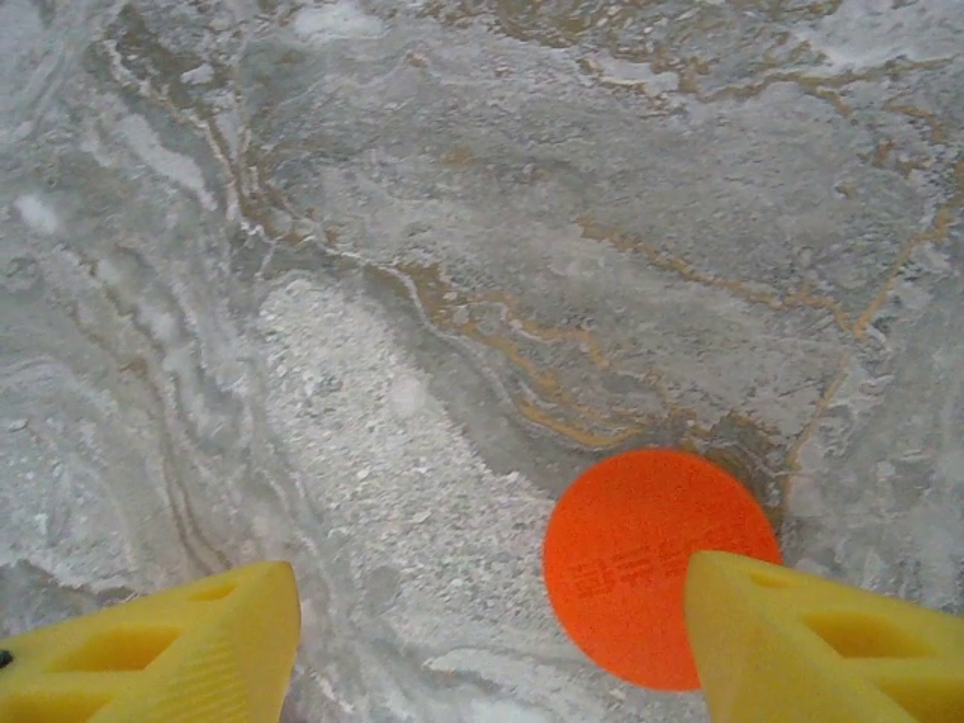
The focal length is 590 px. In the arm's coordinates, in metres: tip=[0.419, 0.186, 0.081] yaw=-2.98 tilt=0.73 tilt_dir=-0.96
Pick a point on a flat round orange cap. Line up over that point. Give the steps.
Flat round orange cap: at (640, 558)
Going straight down, the gripper lands at: (562, 553)
Offset right in the picture ≈ 0.017 m
Offset up in the picture ≈ -0.001 m
Picture right, in the arm's axes = (cos(yaw), sin(yaw)) = (cos(-2.98), sin(-2.98)) = (-0.987, -0.161)
Picture up, in the arm's axes = (-sin(yaw), cos(yaw)) = (0.161, -0.987)
Move = offset right × picture right + offset up × picture up = 0.017 × (-0.987, -0.161) + (-0.001) × (0.161, -0.987) = (-0.017, -0.002) m
New position = tip + move = (0.419, 0.186) + (-0.017, -0.002) = (0.402, 0.184) m
Distance to move = √((-0.017)² + (-0.002)²) = 0.017 m
Lined up before moving (within 0.02 m)? 0.017 < 0.02, so yes
